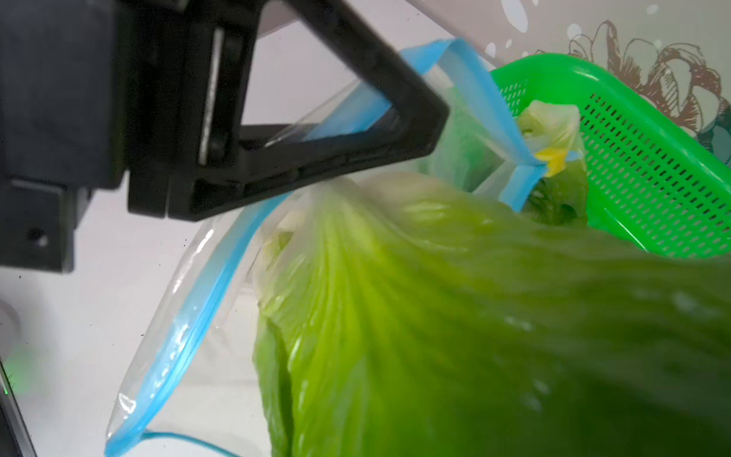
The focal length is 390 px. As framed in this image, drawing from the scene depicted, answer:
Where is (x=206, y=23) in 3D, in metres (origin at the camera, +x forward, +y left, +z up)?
(0.078, 0.032, 0.038)

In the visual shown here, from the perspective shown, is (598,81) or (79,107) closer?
(79,107)

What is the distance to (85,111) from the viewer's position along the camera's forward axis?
58 mm

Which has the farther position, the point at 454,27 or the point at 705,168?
the point at 454,27

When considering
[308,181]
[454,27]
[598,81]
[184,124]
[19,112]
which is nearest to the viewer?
[19,112]

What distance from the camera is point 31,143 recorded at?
57 mm

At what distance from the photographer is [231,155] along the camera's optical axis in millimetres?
99

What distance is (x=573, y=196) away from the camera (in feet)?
1.32

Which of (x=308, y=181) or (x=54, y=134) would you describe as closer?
(x=54, y=134)

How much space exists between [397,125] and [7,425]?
0.42 meters

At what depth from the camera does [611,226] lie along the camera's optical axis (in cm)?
50.9

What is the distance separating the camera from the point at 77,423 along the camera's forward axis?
1.030 ft

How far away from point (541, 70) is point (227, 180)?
1.599 ft

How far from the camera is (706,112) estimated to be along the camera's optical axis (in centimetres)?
54.4

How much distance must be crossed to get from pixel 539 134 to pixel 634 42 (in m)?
0.23

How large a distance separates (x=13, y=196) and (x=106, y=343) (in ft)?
1.22

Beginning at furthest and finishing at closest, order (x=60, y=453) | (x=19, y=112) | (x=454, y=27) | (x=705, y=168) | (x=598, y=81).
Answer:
1. (x=454, y=27)
2. (x=598, y=81)
3. (x=705, y=168)
4. (x=60, y=453)
5. (x=19, y=112)

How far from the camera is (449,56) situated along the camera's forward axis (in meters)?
0.14

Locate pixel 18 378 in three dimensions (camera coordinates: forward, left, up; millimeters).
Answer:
(323, 331, -133)

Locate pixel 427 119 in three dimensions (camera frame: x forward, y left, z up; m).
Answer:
(0.124, -0.017, 0.030)

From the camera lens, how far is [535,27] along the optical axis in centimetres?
63.1
